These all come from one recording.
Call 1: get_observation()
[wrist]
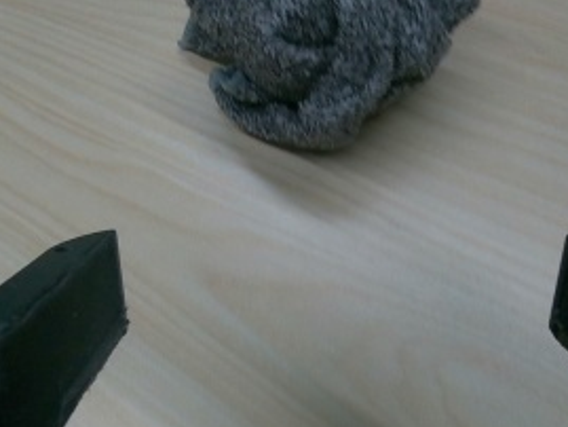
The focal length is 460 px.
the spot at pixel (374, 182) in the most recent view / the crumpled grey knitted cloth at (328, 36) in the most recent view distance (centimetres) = 6
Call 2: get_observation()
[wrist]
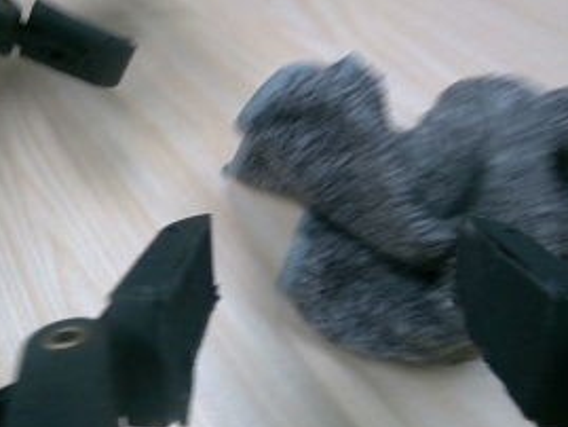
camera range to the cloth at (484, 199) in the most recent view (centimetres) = 16
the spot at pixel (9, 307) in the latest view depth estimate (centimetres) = 19
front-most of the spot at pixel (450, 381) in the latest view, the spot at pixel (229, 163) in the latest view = spot at pixel (450, 381) in the latest view
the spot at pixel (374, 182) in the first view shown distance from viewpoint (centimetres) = 19
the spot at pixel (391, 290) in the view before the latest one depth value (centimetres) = 17
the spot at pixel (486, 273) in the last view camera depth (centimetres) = 9
